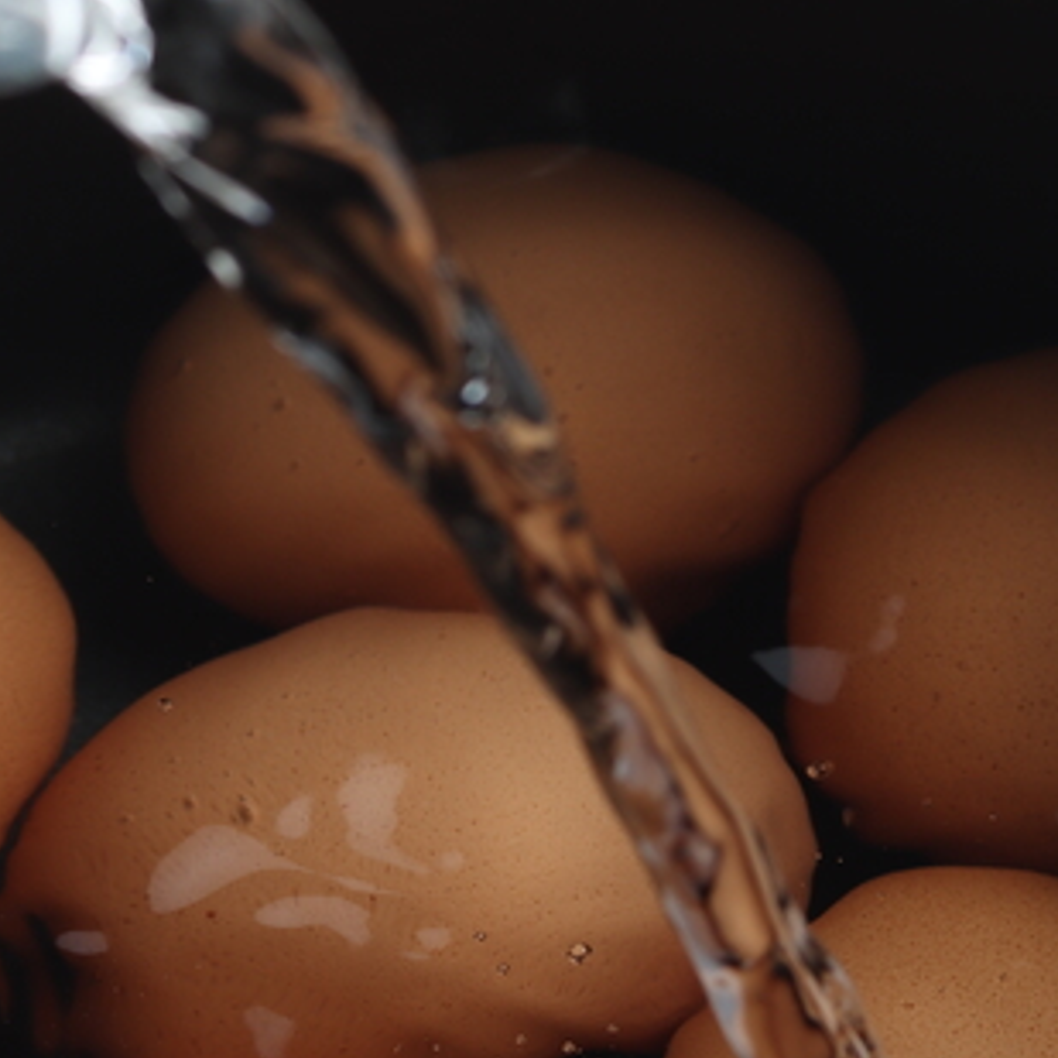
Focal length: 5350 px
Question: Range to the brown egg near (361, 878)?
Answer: About 37.9cm

